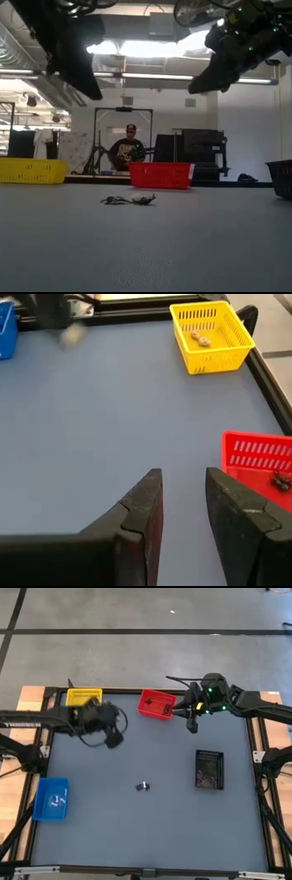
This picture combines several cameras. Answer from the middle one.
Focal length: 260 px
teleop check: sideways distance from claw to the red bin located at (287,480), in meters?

Right 0.149 m

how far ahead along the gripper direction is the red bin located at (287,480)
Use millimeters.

Approx. 190 mm

